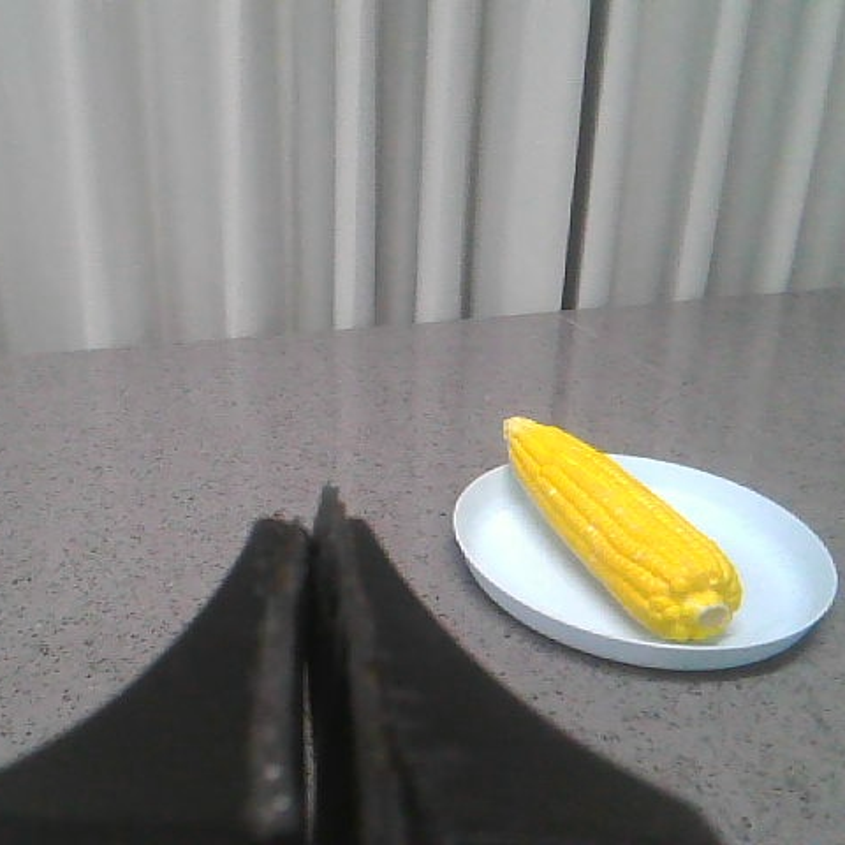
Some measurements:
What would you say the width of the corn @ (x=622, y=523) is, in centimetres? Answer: 5.1 centimetres.
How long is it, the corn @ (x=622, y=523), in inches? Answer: 6.1 inches.
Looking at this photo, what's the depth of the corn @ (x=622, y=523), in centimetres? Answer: 41.7 centimetres.
